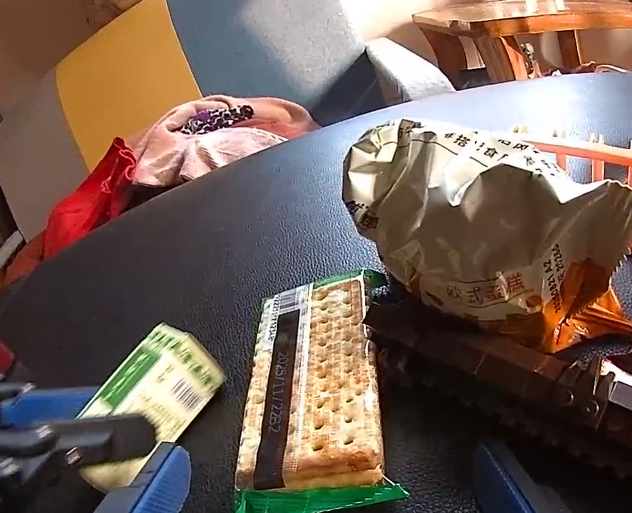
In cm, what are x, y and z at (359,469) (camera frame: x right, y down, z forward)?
(1.2, 5.9, 10.3)

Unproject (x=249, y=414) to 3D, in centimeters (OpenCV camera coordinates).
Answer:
(-2.3, 5.4, 13.3)

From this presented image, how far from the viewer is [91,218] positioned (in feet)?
2.213

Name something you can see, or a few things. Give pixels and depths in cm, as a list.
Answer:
- cracker pack [314,392]: 13.0 cm

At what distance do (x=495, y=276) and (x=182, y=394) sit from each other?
0.130 meters

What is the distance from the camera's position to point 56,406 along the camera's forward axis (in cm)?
15.0

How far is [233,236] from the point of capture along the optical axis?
0.957ft

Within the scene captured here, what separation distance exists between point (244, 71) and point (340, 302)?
0.852 metres

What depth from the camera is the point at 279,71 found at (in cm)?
86.5

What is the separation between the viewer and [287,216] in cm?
28.3

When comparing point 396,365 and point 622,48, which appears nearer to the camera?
point 396,365

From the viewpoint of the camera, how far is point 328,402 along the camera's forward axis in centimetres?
12.5

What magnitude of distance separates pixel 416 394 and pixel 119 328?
210 mm

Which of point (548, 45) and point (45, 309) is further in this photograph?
point (548, 45)

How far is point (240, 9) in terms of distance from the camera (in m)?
0.814

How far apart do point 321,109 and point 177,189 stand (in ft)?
1.773

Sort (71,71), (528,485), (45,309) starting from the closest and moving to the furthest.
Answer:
(528,485) < (45,309) < (71,71)

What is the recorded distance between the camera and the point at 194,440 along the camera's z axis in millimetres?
157
